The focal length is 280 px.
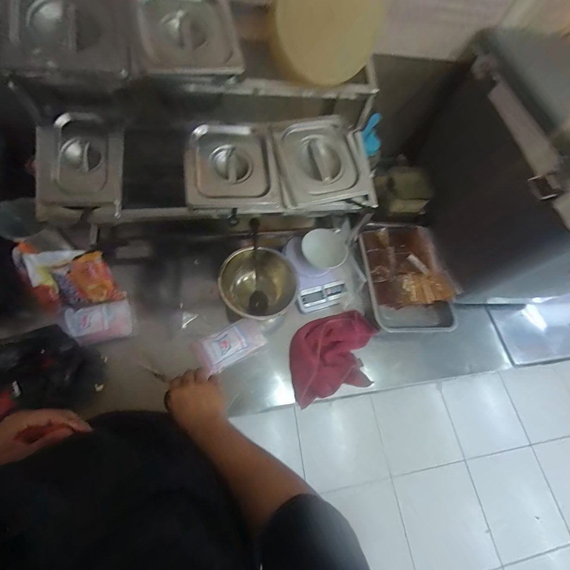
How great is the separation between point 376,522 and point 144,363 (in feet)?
4.300

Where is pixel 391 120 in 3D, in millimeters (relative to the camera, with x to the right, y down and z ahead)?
(281, -435, 743)

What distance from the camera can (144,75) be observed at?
1.339ft

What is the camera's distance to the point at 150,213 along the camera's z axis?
18.03 inches

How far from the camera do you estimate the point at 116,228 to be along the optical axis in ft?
1.926

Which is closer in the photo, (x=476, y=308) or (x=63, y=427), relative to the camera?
(x=63, y=427)

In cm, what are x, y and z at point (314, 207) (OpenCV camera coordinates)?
(5.6, -14.5, 52.6)

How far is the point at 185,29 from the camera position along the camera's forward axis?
1.464 ft

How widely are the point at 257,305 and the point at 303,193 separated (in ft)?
0.859

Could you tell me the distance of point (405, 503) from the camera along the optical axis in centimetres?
131.2

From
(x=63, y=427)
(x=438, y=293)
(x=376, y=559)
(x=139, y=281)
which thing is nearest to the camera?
(x=63, y=427)

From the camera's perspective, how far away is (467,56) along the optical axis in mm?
643

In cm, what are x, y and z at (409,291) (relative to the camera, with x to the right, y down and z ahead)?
(30.8, 1.5, 69.5)

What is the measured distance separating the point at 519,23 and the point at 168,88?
743 mm

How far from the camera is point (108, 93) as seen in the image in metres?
0.448

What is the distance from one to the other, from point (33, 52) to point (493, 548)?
2.084m

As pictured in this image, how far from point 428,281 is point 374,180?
33.7 centimetres

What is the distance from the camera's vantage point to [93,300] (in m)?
0.576

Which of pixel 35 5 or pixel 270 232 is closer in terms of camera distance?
pixel 35 5

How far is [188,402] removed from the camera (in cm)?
46.9

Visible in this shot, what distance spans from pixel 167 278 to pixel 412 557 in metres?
1.536

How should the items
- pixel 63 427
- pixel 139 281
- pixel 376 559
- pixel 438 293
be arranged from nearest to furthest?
pixel 63 427
pixel 438 293
pixel 139 281
pixel 376 559

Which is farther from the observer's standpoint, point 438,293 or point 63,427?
point 438,293
